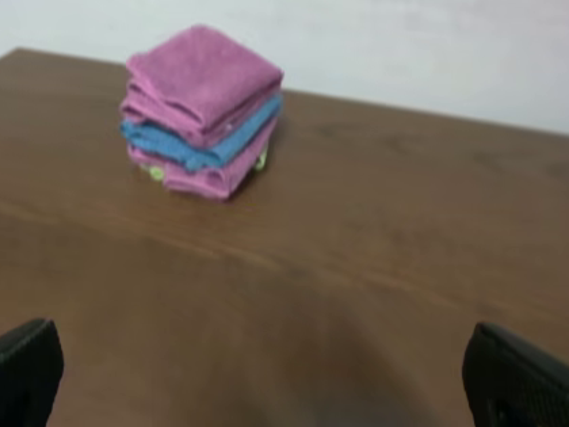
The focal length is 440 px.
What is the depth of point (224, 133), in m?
0.425
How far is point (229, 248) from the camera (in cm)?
40.8
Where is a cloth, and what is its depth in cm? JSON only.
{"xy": [203, 80], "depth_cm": 42.6}
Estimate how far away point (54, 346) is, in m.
0.094
